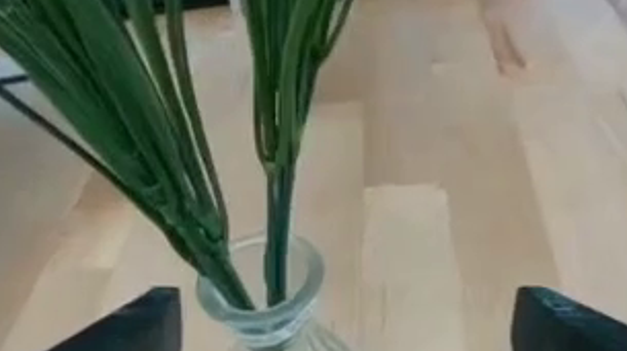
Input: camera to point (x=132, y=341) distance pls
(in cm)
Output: about 8.2 centimetres
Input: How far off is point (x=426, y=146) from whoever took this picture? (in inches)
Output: about 16.8 inches
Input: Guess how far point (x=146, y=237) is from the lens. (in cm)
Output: about 39.7 centimetres
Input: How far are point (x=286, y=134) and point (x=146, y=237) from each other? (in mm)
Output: about 251 millimetres
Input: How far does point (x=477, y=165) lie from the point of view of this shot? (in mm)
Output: about 405 millimetres
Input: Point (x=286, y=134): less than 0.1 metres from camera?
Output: no
